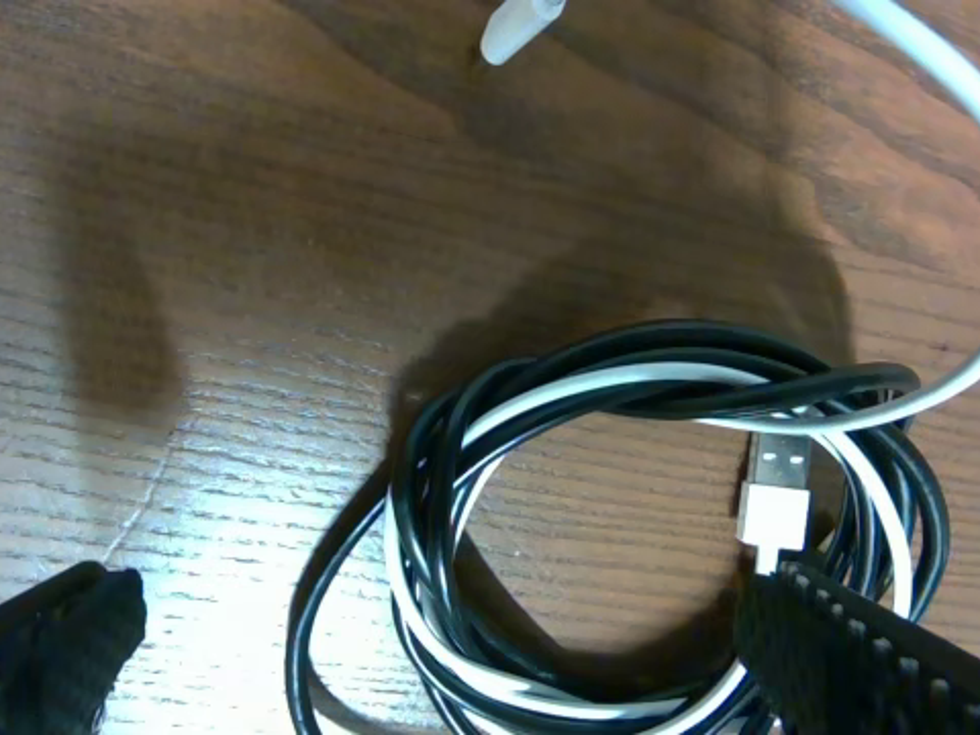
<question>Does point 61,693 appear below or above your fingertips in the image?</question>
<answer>below</answer>
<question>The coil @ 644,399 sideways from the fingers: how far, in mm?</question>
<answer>37 mm to the right</answer>
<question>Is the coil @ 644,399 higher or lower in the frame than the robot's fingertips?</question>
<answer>higher</answer>
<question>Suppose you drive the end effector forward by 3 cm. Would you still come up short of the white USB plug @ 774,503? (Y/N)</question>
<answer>Y</answer>
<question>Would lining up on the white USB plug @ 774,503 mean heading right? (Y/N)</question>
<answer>Y</answer>
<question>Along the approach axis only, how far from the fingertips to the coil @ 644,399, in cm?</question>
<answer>3.4 cm</answer>
